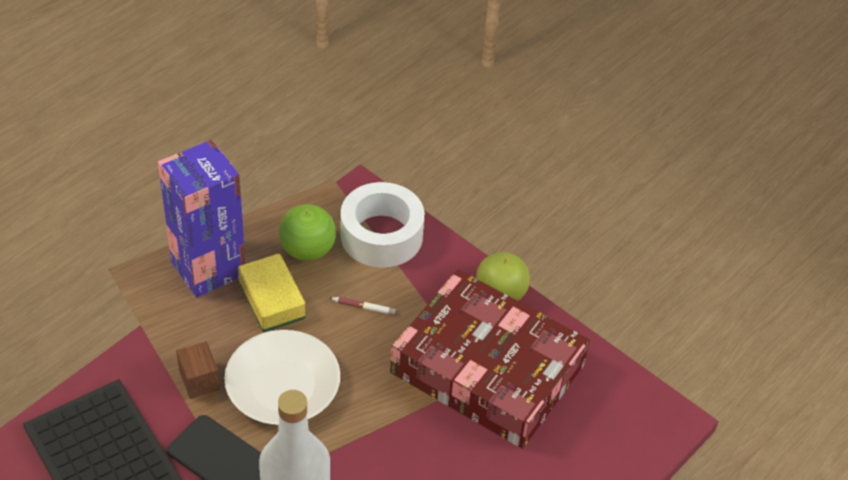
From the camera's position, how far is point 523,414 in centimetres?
174.0

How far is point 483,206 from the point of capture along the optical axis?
295.0cm

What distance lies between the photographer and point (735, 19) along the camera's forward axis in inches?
133.06

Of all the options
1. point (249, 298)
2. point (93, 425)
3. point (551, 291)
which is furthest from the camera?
point (551, 291)

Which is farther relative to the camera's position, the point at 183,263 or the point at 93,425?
the point at 183,263

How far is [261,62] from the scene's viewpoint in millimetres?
3201

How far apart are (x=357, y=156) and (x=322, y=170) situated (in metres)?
0.085

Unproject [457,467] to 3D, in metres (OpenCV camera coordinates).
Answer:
(0.041, 0.281, 1.755)

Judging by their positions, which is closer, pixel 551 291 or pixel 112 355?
pixel 112 355

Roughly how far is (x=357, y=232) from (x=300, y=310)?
13.9 cm

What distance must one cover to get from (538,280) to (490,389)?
42.60 inches

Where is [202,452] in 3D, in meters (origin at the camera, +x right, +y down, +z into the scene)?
(-0.271, 0.260, 1.741)

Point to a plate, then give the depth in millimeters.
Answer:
(279, 372), 1829 millimeters

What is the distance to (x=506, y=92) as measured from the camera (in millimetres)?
3177

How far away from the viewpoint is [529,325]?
6.001 ft

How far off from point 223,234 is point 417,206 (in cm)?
28.2

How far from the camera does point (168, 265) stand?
6.364 ft

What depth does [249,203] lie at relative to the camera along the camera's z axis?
9.592ft
